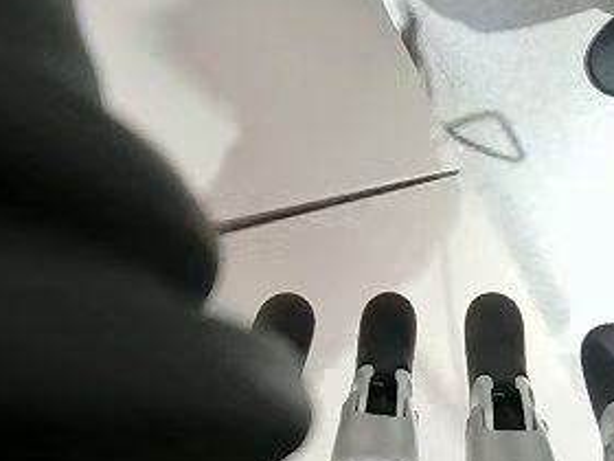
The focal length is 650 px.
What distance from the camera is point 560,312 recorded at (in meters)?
0.55

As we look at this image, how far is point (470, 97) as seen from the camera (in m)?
0.56

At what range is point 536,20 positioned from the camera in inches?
21.05

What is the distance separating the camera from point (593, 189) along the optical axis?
53.2 centimetres

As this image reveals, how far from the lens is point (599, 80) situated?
511 mm

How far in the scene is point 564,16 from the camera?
527mm

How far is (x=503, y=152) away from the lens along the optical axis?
0.55 m
